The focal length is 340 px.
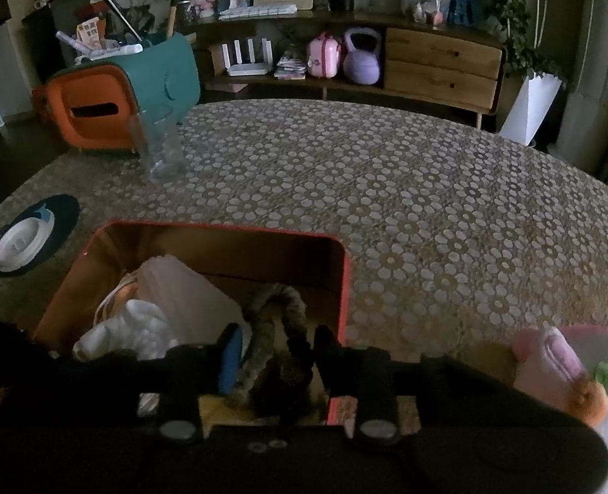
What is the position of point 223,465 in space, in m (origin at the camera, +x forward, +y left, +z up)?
(0.045, 0.012, -0.035)

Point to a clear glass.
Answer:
(161, 152)

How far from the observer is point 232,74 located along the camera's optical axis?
1551 millimetres

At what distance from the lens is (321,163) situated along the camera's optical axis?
1.216ft

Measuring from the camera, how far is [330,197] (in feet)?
1.081

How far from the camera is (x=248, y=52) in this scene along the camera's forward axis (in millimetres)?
1525

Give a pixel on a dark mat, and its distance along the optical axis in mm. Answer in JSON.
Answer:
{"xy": [65, 217], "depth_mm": 326}

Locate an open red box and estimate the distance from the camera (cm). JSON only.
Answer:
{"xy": [344, 288], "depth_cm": 17.7}

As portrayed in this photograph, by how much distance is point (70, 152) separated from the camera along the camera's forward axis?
0.446 meters

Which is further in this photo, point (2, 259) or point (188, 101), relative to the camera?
point (188, 101)

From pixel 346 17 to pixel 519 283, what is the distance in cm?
143.2

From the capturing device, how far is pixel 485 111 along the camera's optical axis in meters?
1.244

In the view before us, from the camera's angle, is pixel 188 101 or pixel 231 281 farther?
pixel 188 101

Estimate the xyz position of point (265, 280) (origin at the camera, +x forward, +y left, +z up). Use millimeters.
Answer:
(247, 28, -25)

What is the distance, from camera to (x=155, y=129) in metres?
0.317

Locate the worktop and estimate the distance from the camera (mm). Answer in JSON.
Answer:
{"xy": [424, 215], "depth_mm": 308}

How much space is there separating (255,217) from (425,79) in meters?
1.280

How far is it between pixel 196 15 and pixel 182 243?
179.6 centimetres

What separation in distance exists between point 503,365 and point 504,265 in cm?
9.8

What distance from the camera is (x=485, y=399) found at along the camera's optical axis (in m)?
0.064

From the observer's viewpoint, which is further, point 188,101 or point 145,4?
point 145,4
